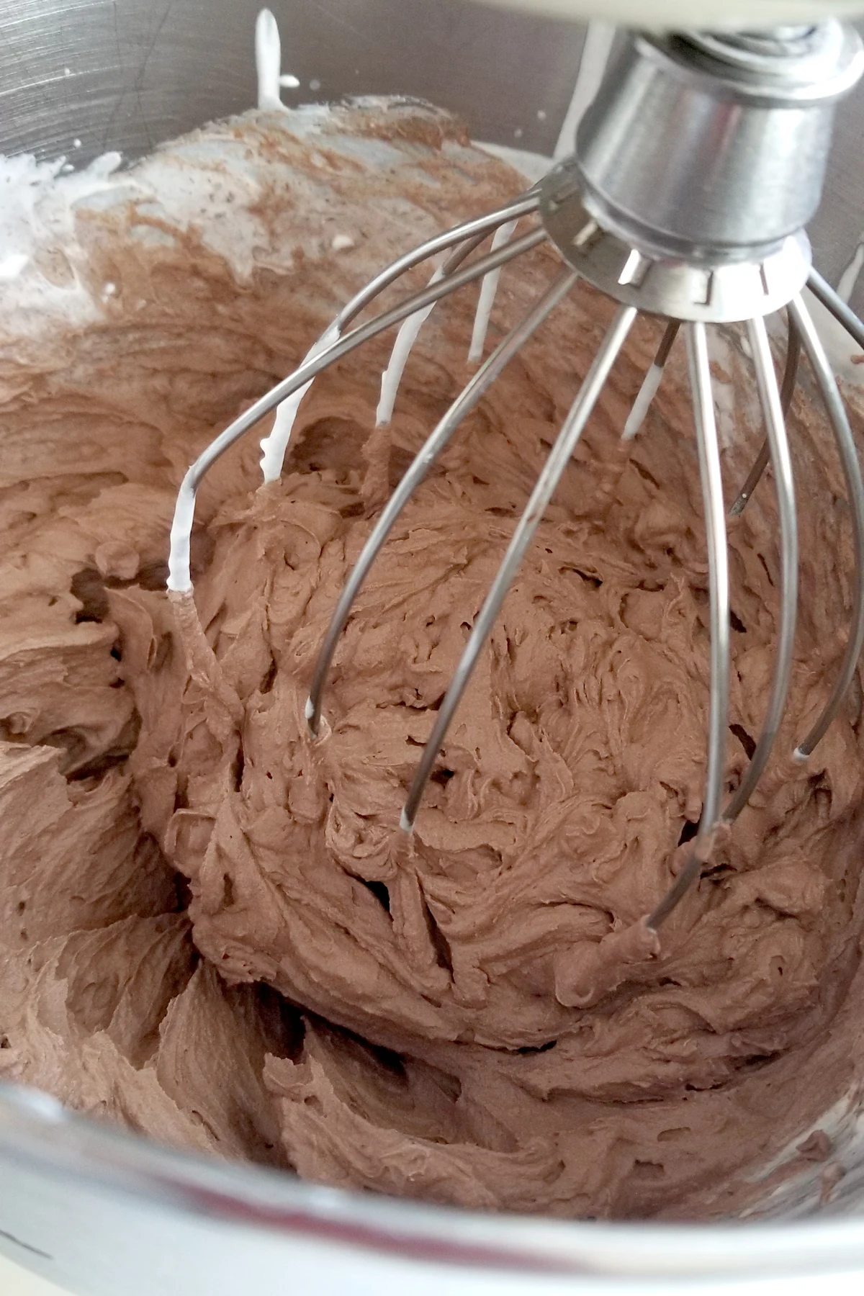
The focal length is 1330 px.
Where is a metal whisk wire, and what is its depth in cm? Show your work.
Pixel: (346, 346)
Endpoints: (167, 583), (533, 191)
Size in the image = sqrt((533 - 167)^2 + (583 - 191)^2) = 536 px
True size: about 7.5 cm
Distance from the camera = focal length * true size / size in the image = 1330 * 7.5 / 536 = 18.6 cm
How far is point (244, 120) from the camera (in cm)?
24.9
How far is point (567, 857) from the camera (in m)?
0.23
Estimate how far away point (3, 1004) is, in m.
0.21
